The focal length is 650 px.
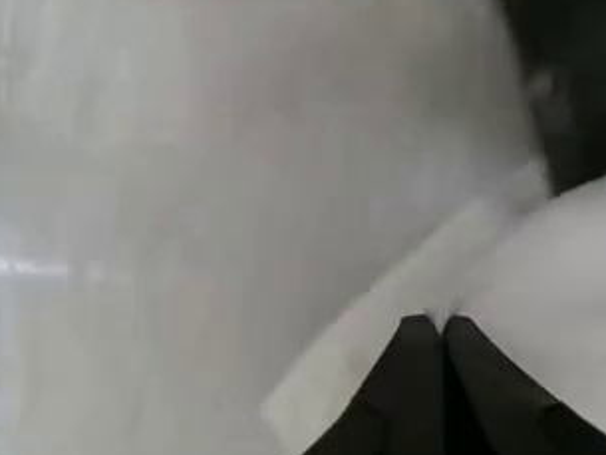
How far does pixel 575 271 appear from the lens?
0.154 metres

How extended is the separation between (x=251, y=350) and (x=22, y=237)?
0.077 meters

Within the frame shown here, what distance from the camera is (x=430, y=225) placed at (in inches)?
6.64

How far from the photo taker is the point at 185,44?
19.1 cm

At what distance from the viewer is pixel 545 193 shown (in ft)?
0.531

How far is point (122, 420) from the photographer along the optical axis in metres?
0.188

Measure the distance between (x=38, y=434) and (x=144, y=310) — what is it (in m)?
0.048

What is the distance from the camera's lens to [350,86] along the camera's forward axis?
177 millimetres

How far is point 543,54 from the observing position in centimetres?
14.4

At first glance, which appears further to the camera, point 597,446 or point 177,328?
point 177,328

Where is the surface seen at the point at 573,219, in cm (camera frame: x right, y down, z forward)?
(6.7, -0.2, 15.5)

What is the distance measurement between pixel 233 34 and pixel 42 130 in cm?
6.4

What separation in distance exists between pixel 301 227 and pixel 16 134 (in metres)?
0.092

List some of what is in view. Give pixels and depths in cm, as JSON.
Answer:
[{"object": "edge strip", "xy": [370, 326], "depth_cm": 17.1}]

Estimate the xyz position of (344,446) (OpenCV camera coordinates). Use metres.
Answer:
(0.004, 0.021, 0.063)

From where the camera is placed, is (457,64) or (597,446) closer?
(597,446)

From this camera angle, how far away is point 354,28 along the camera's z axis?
0.178 meters
